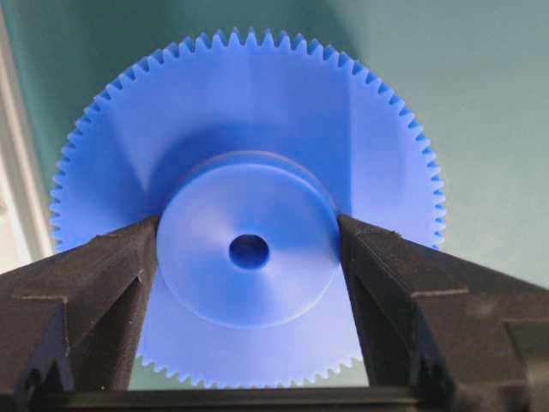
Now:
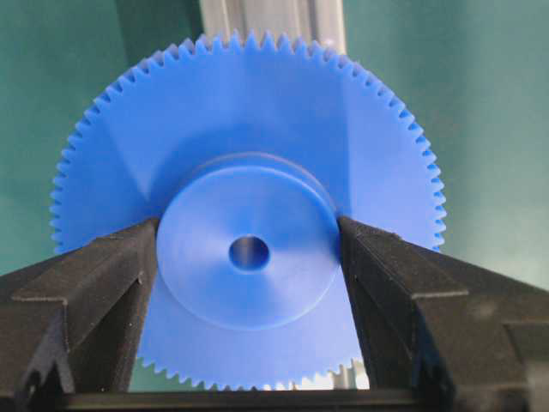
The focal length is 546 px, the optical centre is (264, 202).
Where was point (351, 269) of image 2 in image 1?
on the gripper
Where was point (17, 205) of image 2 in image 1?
out of view
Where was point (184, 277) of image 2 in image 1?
moved
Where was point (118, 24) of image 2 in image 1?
out of view
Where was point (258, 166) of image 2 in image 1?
moved
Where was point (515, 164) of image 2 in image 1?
out of view
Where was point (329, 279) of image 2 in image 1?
moved
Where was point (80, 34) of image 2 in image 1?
out of view
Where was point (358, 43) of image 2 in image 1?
out of view
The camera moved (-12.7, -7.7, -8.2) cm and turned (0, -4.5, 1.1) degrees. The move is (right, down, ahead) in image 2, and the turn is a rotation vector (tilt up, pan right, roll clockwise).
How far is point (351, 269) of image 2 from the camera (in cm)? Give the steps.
Same point in image 1: it moves with the camera, so can't triangulate
Depth ≈ 14.5 cm
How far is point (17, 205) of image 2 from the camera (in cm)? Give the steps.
Same point in image 1: out of view, so can't triangulate
Depth ≈ 30.2 cm
